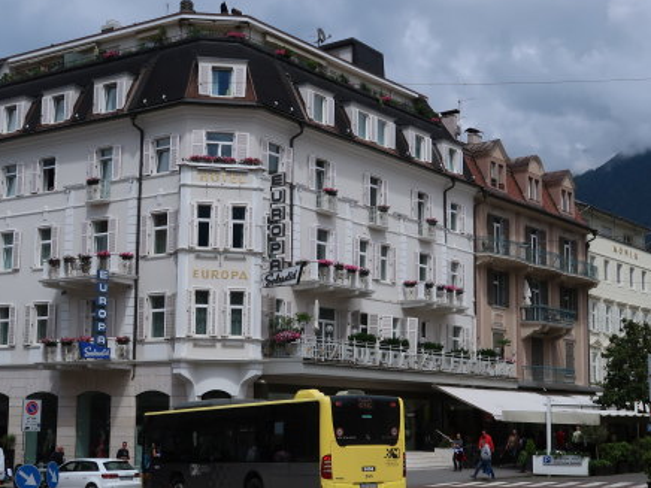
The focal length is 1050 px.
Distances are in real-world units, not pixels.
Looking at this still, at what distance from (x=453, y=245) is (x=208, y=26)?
53.0ft

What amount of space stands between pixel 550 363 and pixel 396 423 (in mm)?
35226

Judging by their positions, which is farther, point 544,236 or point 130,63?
point 544,236

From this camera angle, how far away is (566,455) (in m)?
40.6

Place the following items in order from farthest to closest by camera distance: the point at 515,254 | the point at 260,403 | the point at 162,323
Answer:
1. the point at 515,254
2. the point at 162,323
3. the point at 260,403

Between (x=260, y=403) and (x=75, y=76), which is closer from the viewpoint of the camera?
(x=260, y=403)

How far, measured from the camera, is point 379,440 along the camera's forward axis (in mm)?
24989

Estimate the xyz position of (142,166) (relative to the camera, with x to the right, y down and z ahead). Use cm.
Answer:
(-743, -315, 4300)

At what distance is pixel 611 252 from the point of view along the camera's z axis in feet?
222

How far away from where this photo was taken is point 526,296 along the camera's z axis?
2238 inches

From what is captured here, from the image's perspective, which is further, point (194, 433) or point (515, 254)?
point (515, 254)

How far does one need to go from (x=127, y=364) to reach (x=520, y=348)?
926 inches

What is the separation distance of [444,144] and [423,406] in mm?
13285

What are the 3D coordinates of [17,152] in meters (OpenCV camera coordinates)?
(-13.72, -4.04, 47.23)

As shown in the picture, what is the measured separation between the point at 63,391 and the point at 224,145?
12.3m

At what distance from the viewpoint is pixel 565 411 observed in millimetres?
45766

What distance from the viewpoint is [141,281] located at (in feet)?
138

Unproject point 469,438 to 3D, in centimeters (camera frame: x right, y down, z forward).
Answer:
(715, 963, 5159)

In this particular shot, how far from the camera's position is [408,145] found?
165ft

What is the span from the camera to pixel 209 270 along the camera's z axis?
40.7m

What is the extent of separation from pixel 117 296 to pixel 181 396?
5.30 metres

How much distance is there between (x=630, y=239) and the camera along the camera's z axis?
7345 centimetres

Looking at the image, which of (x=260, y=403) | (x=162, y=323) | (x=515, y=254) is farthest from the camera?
(x=515, y=254)
